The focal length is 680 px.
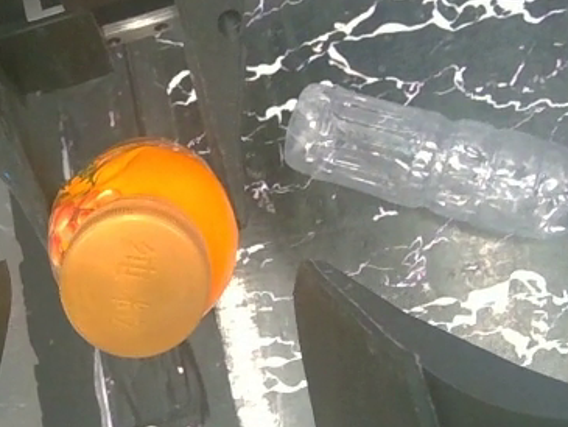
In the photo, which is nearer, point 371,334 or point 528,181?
point 371,334

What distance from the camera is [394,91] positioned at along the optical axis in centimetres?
49.3

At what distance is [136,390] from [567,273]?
0.302m

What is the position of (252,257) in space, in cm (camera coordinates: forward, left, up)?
(49.4, 2.5, -3.2)

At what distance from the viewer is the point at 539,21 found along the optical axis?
485 millimetres

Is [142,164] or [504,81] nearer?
[142,164]

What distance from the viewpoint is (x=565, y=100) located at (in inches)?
18.82

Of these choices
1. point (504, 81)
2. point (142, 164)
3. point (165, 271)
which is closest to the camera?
point (165, 271)

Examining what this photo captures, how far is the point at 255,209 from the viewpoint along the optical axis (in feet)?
1.630

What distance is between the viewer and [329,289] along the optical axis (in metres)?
0.124

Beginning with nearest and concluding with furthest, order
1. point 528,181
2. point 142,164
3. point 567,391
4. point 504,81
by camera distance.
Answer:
point 567,391
point 142,164
point 528,181
point 504,81

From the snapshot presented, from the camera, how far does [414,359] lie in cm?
9.1

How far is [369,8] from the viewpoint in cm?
50.1

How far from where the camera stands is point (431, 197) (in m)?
0.439

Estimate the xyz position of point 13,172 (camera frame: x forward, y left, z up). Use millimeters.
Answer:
(219, 93, 14)

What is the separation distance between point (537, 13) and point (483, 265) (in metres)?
0.174

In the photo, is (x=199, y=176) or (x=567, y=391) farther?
(x=199, y=176)

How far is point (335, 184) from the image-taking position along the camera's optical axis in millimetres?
491

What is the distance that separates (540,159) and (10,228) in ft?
1.256

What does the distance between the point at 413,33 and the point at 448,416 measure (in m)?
0.452

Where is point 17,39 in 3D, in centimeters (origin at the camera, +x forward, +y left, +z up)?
(22.3, 9.3, 6.1)

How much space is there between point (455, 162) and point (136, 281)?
0.293m

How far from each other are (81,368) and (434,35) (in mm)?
354
